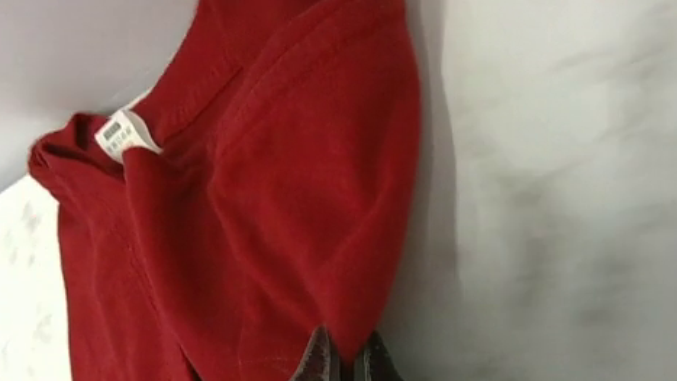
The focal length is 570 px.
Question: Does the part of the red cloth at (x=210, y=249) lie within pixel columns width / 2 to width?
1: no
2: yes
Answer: 1: no

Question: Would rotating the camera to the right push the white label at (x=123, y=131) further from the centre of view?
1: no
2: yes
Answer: 2: yes

